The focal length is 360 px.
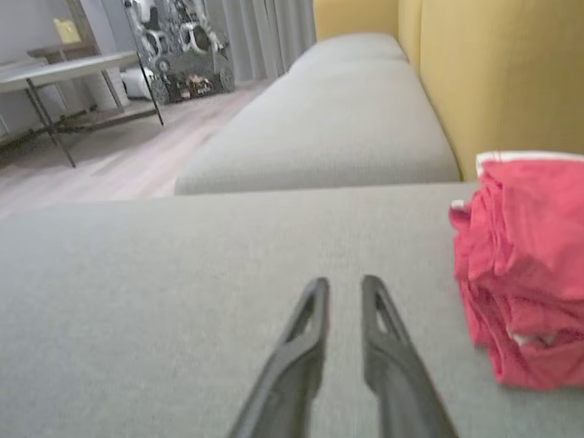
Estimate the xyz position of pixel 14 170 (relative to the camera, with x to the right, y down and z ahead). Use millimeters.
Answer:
(-1553, -262, 2268)

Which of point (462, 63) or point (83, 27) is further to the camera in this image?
point (83, 27)

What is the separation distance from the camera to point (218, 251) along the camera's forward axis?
387 mm

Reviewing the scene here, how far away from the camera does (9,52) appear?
277.4 centimetres

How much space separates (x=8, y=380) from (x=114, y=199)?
57.38 inches

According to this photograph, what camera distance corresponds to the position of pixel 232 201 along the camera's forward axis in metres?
0.507

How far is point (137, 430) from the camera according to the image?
23.2cm

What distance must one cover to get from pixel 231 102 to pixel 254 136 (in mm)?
2356

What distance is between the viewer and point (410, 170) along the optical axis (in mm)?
640

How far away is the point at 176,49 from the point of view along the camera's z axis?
3.401 meters

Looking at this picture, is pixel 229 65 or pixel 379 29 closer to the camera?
pixel 379 29

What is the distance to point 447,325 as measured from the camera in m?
0.244

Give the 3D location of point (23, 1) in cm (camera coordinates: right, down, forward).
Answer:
(-187.9, -152.5, 290.6)

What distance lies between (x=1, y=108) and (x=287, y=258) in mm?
2728

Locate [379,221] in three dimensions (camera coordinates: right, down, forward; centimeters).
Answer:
(9.3, 0.2, 38.3)

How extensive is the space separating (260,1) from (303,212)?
3.633 metres

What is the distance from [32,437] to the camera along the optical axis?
24.6 centimetres

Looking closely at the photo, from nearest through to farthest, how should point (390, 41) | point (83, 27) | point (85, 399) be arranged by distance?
1. point (85, 399)
2. point (390, 41)
3. point (83, 27)

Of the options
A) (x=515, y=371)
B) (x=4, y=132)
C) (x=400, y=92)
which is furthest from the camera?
(x=4, y=132)

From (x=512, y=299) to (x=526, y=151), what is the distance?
433 mm

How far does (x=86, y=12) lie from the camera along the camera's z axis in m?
3.288

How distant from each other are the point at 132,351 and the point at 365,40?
2.327m

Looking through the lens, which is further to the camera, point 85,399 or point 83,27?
point 83,27
